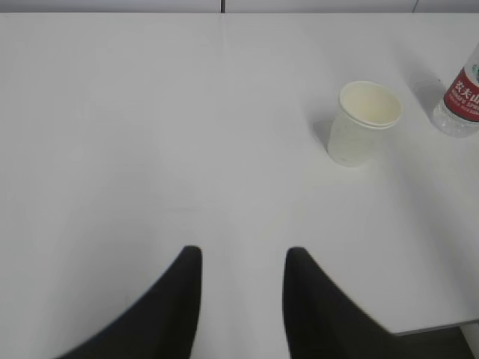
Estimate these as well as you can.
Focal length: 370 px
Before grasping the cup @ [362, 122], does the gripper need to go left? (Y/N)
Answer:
N
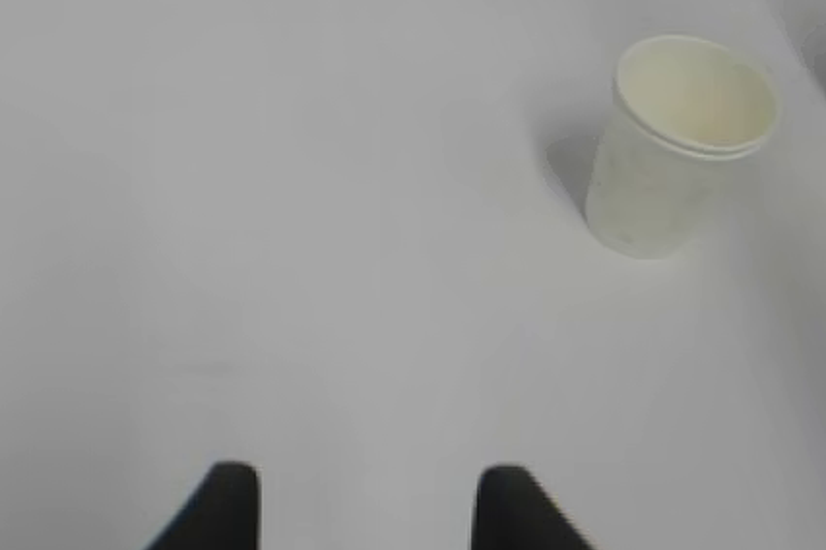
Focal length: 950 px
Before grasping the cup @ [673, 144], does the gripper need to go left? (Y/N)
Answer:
N
